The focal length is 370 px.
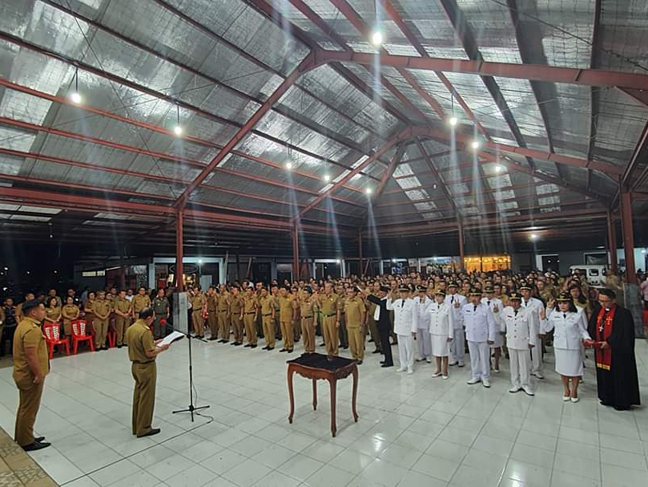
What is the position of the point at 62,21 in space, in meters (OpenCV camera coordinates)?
(-4.71, -3.98, 6.53)

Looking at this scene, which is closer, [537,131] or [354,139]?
[537,131]

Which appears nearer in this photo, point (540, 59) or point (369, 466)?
point (369, 466)

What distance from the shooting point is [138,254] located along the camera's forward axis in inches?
731

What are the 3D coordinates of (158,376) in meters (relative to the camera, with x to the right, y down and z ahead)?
(-3.18, 2.56, 7.02)

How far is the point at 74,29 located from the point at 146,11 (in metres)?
1.36

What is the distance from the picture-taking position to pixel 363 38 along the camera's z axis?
296 inches

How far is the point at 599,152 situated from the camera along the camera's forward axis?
9.22 metres

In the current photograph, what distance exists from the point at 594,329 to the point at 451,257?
19744mm

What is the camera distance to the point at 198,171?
11706 millimetres

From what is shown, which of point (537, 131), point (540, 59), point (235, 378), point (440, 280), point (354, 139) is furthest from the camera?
point (354, 139)

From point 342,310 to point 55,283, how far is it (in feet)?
48.9

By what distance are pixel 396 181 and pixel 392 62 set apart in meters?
10.8

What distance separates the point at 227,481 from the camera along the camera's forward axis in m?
3.42

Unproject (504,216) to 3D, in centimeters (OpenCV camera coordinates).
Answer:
(886, -134, 1823)

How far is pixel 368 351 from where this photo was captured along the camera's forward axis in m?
8.49

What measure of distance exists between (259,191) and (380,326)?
28.7 ft

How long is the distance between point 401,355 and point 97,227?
12.8m

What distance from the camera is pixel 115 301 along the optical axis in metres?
10.4

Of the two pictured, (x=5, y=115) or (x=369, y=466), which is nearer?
(x=369, y=466)

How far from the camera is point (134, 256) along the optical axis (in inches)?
734

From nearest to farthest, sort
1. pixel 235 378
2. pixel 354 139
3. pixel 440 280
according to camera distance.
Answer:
pixel 235 378 → pixel 440 280 → pixel 354 139

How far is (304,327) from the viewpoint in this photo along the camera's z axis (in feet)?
27.4
